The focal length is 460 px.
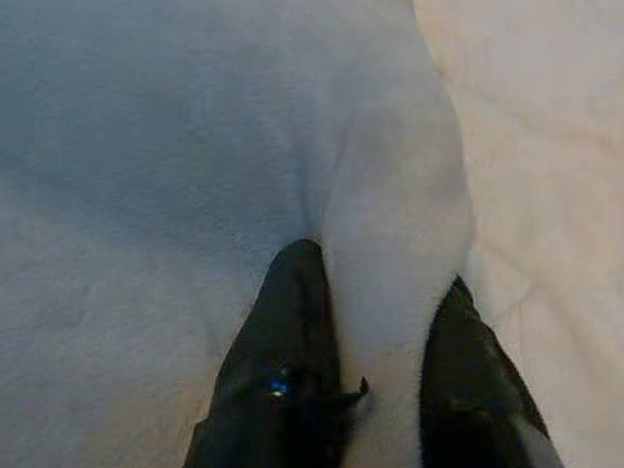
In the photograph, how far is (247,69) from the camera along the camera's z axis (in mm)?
103

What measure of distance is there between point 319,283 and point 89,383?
0.142 ft

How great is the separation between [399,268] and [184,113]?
2.37 inches

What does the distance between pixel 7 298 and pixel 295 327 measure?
0.198 feet

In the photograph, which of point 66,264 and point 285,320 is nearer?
point 285,320

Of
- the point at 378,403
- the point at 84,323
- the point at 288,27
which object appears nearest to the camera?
the point at 378,403

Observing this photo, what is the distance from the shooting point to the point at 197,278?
0.313 ft

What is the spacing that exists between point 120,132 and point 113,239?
23 mm

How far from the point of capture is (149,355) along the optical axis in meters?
0.084

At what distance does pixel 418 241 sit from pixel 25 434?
6.9cm

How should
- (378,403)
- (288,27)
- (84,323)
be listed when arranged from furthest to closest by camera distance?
1. (288,27)
2. (84,323)
3. (378,403)

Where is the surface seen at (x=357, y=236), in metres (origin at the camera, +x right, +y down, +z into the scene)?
(0.008, 0.000, 0.079)

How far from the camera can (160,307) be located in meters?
0.090

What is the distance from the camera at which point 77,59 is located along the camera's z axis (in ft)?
0.333

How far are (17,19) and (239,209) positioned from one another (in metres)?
0.067

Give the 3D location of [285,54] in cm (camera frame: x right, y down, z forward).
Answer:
(-0.6, -4.1, 10.4)

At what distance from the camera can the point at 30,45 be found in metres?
0.103

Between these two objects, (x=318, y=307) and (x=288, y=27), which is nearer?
(x=318, y=307)

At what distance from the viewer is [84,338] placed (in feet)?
0.275

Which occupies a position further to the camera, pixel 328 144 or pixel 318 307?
pixel 328 144

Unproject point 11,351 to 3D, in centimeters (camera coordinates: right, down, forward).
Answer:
(-5.3, 2.0, 8.1)

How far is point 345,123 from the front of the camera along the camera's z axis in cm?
9.6

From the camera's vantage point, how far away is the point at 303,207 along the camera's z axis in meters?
0.096
